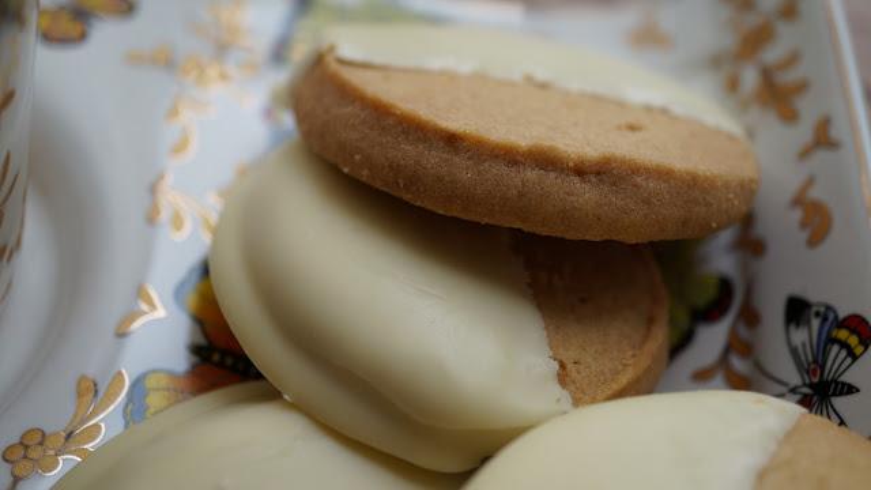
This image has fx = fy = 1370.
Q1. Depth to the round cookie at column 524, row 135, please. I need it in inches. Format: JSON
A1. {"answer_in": 6.5}

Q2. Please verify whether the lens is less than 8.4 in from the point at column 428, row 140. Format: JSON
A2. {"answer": true}

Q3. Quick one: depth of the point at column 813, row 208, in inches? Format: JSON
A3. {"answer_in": 7.4}

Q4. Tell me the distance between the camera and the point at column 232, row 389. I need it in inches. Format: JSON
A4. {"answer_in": 6.8}

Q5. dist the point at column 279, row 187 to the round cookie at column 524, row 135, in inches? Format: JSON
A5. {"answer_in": 1.4}

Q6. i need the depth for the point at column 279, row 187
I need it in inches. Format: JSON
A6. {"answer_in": 7.0}

